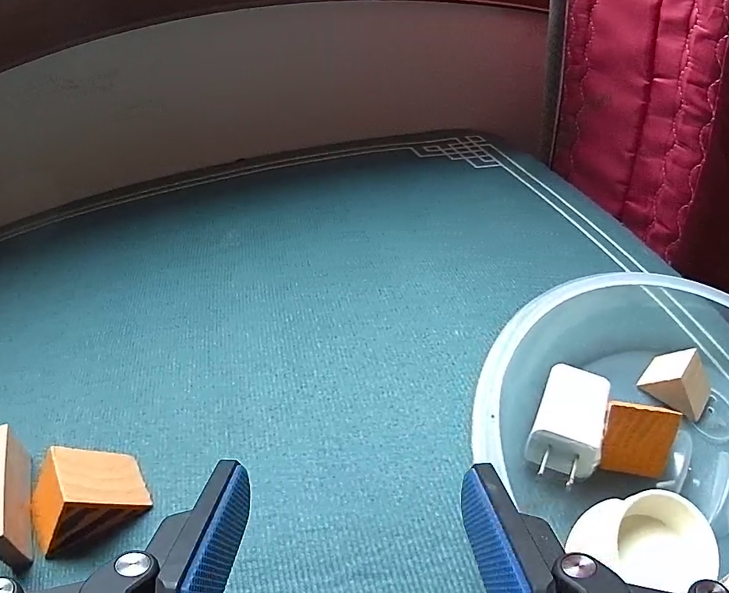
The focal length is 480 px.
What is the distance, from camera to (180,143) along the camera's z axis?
40.9 centimetres

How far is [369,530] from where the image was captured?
0.545ft

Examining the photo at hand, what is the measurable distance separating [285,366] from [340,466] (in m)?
0.064

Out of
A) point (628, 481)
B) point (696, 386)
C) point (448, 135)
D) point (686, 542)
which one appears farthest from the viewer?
point (448, 135)

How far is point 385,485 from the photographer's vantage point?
0.182m

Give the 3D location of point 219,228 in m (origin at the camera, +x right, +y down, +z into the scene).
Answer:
(-0.106, -0.051, 0.341)

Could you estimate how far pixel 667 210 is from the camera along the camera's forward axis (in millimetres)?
300

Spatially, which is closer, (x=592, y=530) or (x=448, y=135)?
(x=592, y=530)

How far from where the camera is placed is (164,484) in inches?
7.06

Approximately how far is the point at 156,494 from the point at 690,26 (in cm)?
40.8

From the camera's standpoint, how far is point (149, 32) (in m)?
0.335

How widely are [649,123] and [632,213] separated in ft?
0.248

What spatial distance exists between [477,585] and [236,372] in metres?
0.149

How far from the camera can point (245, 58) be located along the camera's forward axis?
381mm

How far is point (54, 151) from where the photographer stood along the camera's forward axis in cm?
36.4

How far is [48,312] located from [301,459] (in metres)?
0.211

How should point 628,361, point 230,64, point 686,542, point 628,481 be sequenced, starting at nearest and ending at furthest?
point 686,542 < point 628,481 < point 628,361 < point 230,64

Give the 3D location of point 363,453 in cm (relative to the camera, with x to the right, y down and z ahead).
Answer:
(0.0, 6.5, 19.4)

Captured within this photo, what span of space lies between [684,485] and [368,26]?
0.424m

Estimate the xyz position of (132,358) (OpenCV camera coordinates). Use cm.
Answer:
(-12.6, 3.2, 23.8)

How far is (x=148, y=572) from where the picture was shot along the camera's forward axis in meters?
0.068

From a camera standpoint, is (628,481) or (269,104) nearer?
(628,481)
